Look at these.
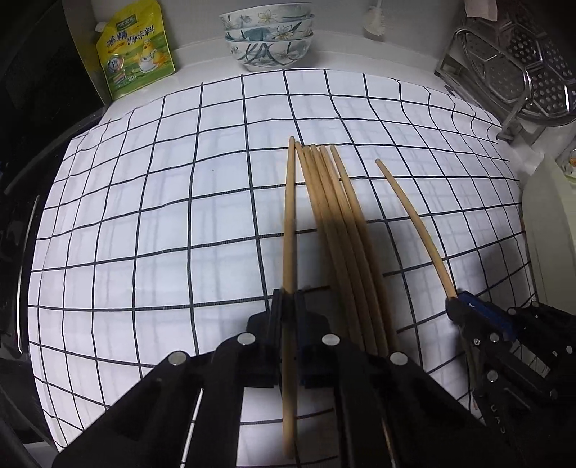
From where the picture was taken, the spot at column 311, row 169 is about 6.3 inches away.
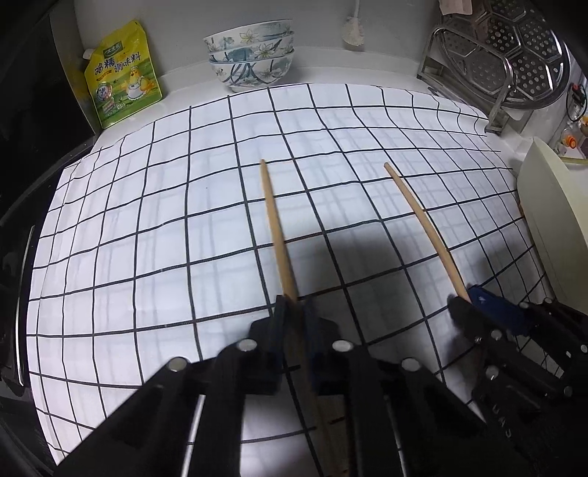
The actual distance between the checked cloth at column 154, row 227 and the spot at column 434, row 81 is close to 22.1 inches.
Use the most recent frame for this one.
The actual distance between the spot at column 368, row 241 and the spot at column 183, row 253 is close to 5.0 inches.
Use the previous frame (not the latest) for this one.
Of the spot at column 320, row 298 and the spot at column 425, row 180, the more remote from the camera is the spot at column 425, row 180.
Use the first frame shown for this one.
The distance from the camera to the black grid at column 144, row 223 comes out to 5.6 inches.
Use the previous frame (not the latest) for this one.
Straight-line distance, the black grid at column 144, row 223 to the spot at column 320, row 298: 5.5 inches.
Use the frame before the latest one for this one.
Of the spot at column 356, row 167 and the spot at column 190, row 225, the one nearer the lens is the spot at column 190, row 225.
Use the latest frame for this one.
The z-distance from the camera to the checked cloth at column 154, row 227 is 5.9 inches.
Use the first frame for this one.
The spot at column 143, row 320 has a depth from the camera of 4.6 inches.
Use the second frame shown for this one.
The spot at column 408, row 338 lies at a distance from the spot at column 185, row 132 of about 10.6 inches.
